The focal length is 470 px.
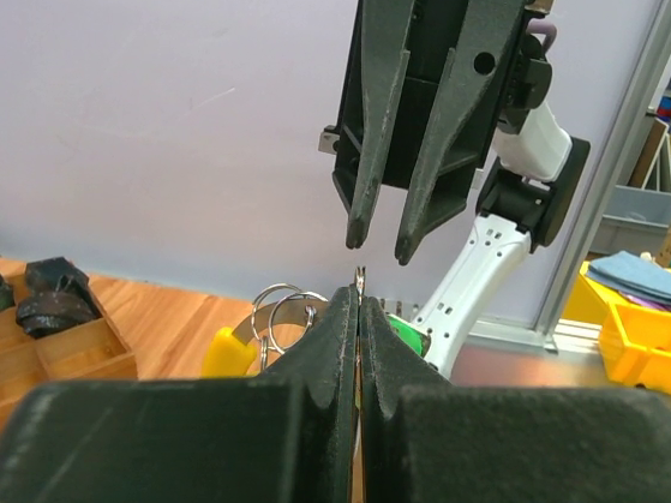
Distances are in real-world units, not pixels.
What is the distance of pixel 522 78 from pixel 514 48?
11.4cm

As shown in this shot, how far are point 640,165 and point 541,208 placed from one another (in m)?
3.844

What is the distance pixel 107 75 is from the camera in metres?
0.707

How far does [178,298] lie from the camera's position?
0.782m

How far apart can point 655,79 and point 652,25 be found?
0.066 meters

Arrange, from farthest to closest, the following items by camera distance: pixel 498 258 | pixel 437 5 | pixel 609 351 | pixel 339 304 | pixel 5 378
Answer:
1. pixel 609 351
2. pixel 5 378
3. pixel 498 258
4. pixel 437 5
5. pixel 339 304

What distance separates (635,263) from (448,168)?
1294 mm

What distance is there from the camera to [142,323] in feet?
2.363

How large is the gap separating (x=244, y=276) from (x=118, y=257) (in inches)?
9.18

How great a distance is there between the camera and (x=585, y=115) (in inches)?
24.80

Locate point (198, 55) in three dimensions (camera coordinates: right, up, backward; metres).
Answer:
(-0.196, 0.280, -0.675)

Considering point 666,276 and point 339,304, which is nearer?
point 339,304

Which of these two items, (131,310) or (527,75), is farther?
(131,310)

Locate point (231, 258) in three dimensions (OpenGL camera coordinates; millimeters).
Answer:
(-183, -12, -835)

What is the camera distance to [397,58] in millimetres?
169

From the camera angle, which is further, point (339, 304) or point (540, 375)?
point (540, 375)

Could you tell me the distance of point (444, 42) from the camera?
0.185m

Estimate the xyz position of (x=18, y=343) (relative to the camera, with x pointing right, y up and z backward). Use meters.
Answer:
(-0.412, -0.120, -0.627)

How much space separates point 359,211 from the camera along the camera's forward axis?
0.155 meters

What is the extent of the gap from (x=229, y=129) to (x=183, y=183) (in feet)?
0.418

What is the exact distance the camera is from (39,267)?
0.674 metres

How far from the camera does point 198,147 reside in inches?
29.26

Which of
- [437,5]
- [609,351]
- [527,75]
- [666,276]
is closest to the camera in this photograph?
[437,5]
